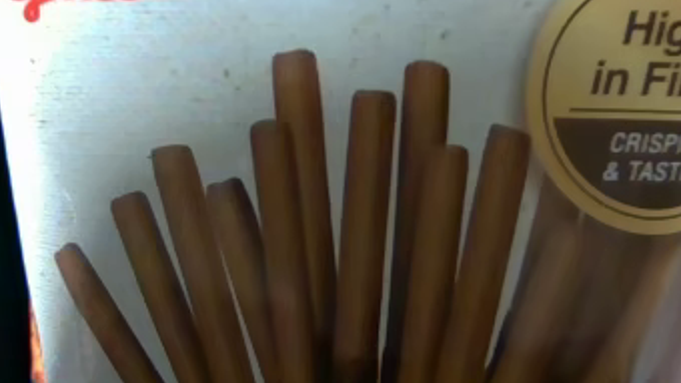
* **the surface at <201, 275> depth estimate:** 6.4 cm
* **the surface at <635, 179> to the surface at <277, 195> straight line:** 3.4 cm
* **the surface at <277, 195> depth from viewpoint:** 6.2 cm
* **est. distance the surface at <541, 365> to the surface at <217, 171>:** 3.7 cm
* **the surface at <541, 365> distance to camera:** 6.4 cm
